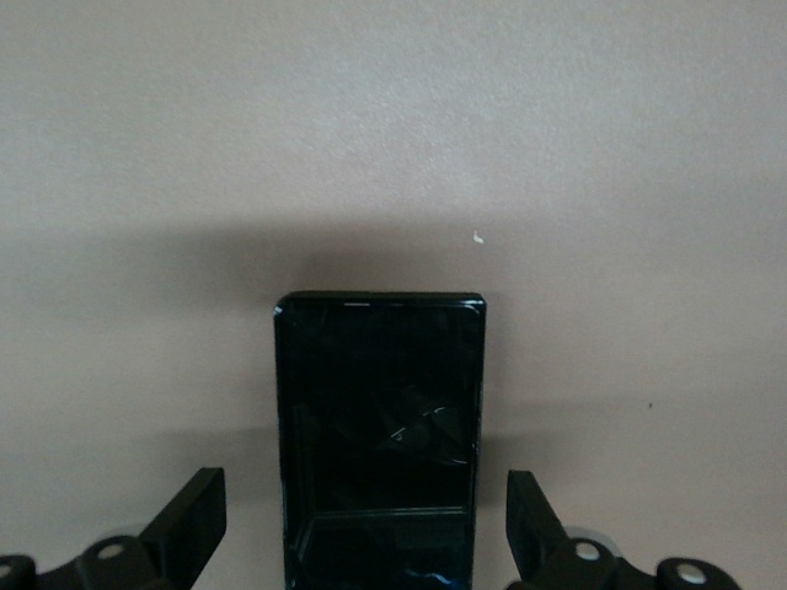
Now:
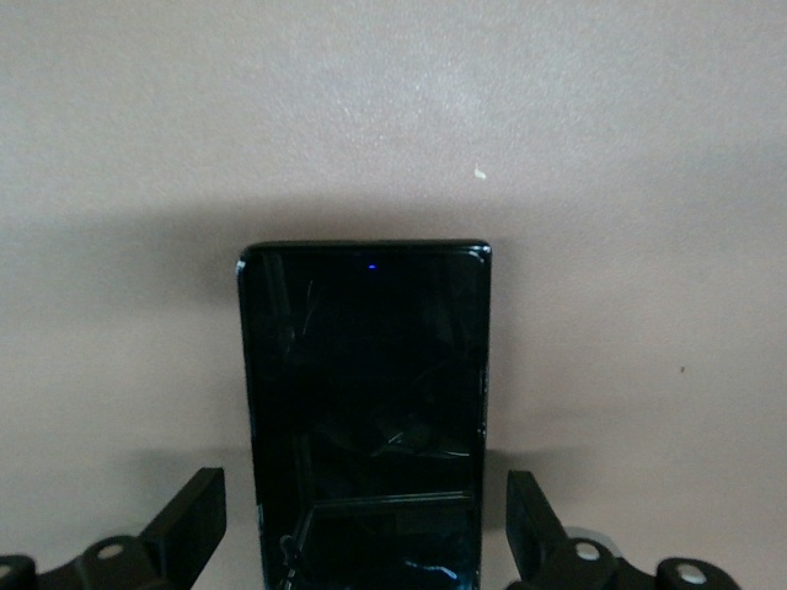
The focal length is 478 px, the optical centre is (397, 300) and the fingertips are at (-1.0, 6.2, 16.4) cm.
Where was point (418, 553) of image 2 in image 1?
[417, 560]
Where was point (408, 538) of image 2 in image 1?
[408, 551]
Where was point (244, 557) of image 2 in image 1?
[270, 537]
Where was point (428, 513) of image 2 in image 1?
[426, 528]
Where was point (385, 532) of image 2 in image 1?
[384, 545]
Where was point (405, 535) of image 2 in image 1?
[404, 549]
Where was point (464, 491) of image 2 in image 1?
[462, 506]
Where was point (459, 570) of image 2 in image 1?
[452, 576]
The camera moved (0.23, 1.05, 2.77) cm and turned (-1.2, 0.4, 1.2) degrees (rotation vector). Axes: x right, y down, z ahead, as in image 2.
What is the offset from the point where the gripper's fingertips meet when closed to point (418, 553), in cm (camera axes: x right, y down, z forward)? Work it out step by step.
In image 1: (417, 560)
Lens distortion: small
Corrected for the turn = (417, 560) rotated by (1.2, -0.4, -1.2) degrees = (419, 547)
Parallax in y = 547 - 553 = -6 px, too small to triangulate
Depth ≈ 14.8 cm
Right of the camera = (x - centre x) × depth / focal length = (418 - 397) × 14.8 / 478 = 0.7 cm
Down from the camera = (y - centre y) × depth / focal length = (553 - 300) × 14.8 / 478 = 7.8 cm
From the fingertips = (right, down, depth) - fingertips = (0.7, 7.8, 14.8) - (-1.0, 6.2, 16.4) = (1.7, 1.6, -1.6) cm
If I closed now, would that point be between the fingertips? maybe
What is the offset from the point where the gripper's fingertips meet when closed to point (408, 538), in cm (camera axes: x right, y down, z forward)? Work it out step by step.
In image 1: (408, 551)
Lens distortion: small
Corrected for the turn = (408, 551) rotated by (1.2, -0.4, -1.2) degrees = (410, 538)
Parallax in x = 410 - 408 = 2 px, too small to triangulate
Depth ≈ 14.7 cm
Right of the camera = (x - centre x) × depth / focal length = (408 - 397) × 14.7 / 478 = 0.3 cm
Down from the camera = (y - centre y) × depth / focal length = (538 - 300) × 14.7 / 478 = 7.3 cm
From the fingertips = (right, down, depth) - fingertips = (0.3, 7.3, 14.7) - (-1.0, 6.2, 16.4) = (1.3, 1.1, -1.7) cm
If I closed now, would that point be between the fingertips? maybe
